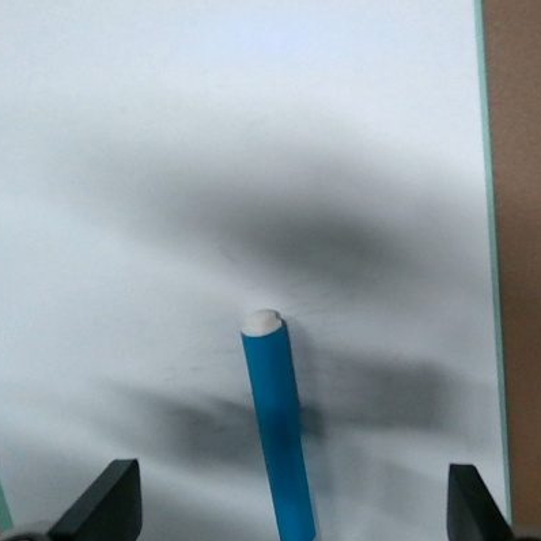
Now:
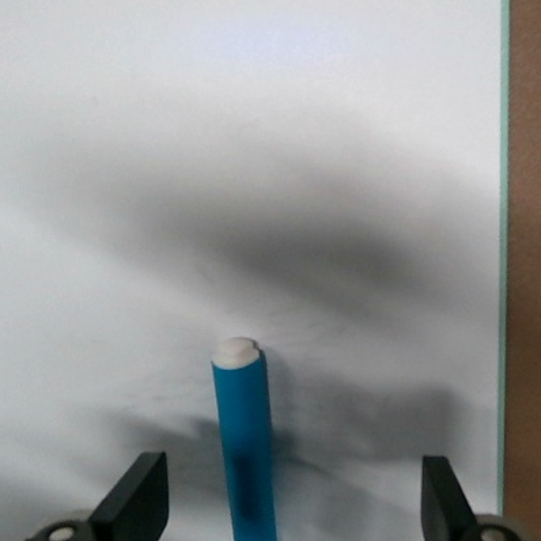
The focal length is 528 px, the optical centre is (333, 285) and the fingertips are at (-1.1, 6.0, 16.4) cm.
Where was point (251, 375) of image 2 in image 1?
[276, 342]
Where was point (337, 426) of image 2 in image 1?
[355, 385]
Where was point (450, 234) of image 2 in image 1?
[441, 222]
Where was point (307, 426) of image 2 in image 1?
[329, 385]
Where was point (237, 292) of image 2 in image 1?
[258, 270]
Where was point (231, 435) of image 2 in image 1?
[262, 396]
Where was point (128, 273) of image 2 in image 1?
[160, 259]
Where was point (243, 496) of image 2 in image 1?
[277, 452]
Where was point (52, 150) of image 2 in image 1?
[82, 151]
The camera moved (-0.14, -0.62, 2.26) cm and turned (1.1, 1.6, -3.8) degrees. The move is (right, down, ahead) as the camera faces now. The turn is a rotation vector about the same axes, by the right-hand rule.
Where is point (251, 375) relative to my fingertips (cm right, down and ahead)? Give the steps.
Same point in image 1: (276, 342)
Lens distortion: small
Without the rotation = (276, 342) rotated by (-1.1, -1.6, 3.8) degrees = (257, 348)
Parallax in y = 348 − 375 = -27 px
Pixels from centre = 348 − 285 = 63 px
Depth = (focal length × move down − pixels from centre × move ahead) ÷ parallax = (528 × (-0.62) − 63 × 2.26) ÷ (-27) = (-327.36 − 142.38) ÷ (-27) = -469.74 ÷ (-27) = 17.4 cm
Right of the camera = (x − centre x) × depth ÷ focal length = (251 − 333) × 17.4 ÷ 528 = -2.7 cm
Down from the camera = (y − centre y) × depth ÷ focal length = (375 − 285) × 17.4 ÷ 528 = 3.0 cm
From the fingertips = (right, down, depth) − fingertips = (-2.7, 3.0, 17.4) − (-1.1, 6.0, 16.4) = (-1.6, -3.0, 1.0) cm
Would the fingertips close on that exact spot? no
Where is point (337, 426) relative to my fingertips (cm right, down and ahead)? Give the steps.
Same point in image 1: (355, 385)
Lens distortion: small
Without the rotation = (355, 385) rotated by (-1.1, -1.6, 3.8) degrees = (333, 396)
Parallax in y = 396 − 426 = -30 px
Pixels from centre = 396 − 285 = 111 px
Depth = (focal length × move down − pixels from centre × move ahead) ÷ parallax = (528 × (-0.62) − 111 × 2.26) ÷ (-30) = (-327.36 − 250.86) ÷ (-30) = -578.22 ÷ (-30) = 19.3 cm
Right of the camera = (x − centre x) × depth ÷ focal length = (337 − 333) × 19.3 ÷ 528 = 0.1 cm
Down from the camera = (y − centre y) × depth ÷ focal length = (426 − 285) × 19.3 ÷ 528 = 5.2 cm
From the fingertips = (right, down, depth) − fingertips = (0.1, 5.2, 19.3) − (-1.1, 6.0, 16.4) = (1.2, -0.8, 2.9) cm
Would the fingertips close on that exact spot? no
